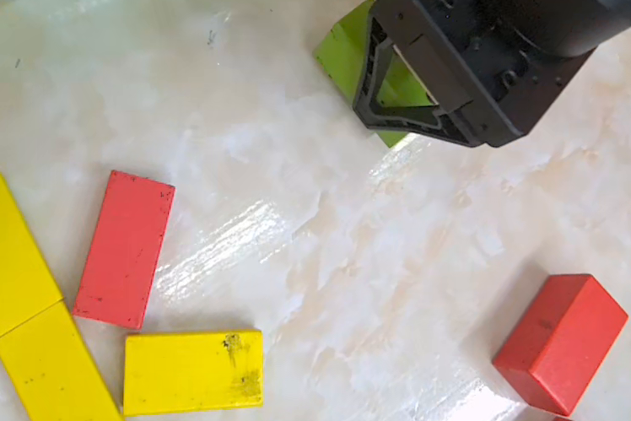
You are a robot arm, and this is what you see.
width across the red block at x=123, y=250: 29 mm
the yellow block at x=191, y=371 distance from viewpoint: 244 mm
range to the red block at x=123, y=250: 247 mm
